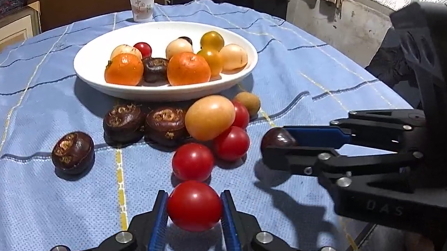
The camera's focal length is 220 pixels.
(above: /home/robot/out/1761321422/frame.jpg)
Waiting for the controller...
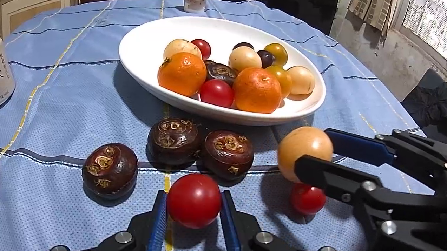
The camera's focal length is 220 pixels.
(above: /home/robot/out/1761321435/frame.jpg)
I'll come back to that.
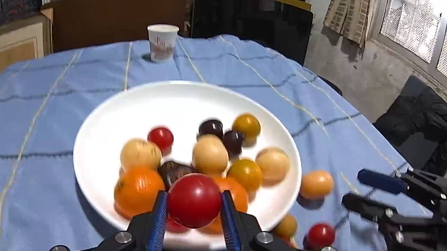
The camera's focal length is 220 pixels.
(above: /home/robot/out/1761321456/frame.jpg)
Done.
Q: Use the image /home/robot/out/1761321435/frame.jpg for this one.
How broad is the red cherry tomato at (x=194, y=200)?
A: I'd put it at 2.9 centimeters.
